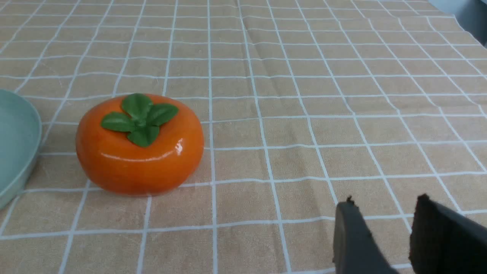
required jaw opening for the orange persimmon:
8.7 cm
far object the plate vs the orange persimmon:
the plate
